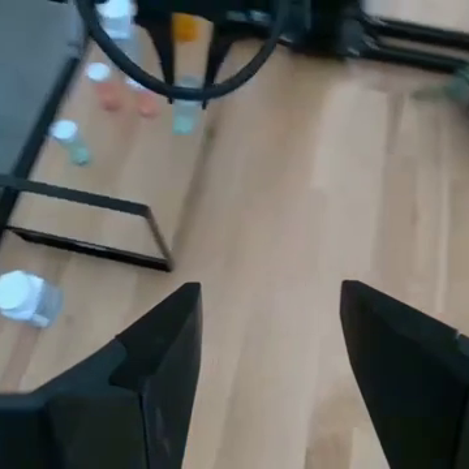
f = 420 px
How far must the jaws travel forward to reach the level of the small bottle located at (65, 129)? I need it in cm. Approx. 39.3 cm.
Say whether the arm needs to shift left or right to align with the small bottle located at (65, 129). Going by the photo, left.
